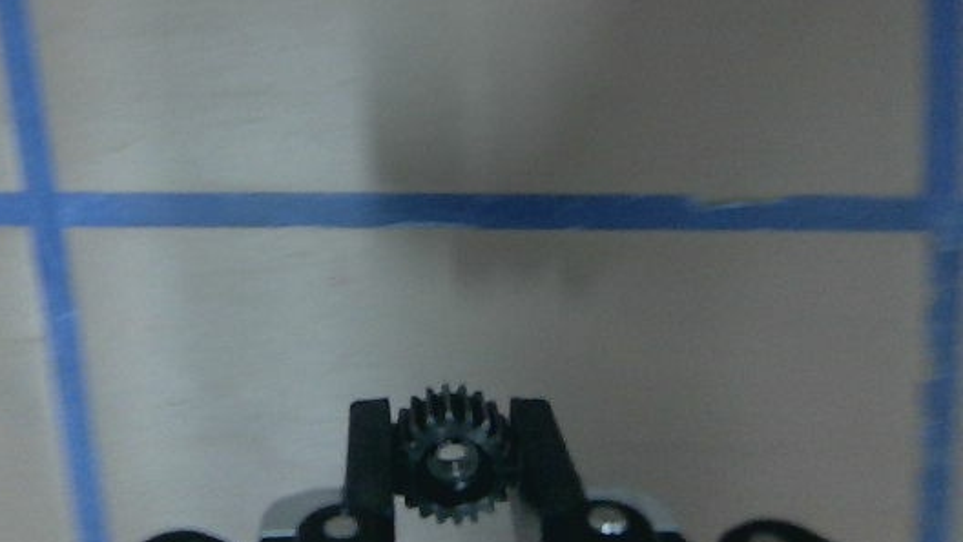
Prompt: Not the length, the width: how wide is the small dark gear in centimetres? A rough figure will do. Answer in JSON.
Response: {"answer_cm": 2}

Prompt: please estimate depth for the small dark gear
(in centimetres) A rough figure will do. Answer in JSON.
Response: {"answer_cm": 15}

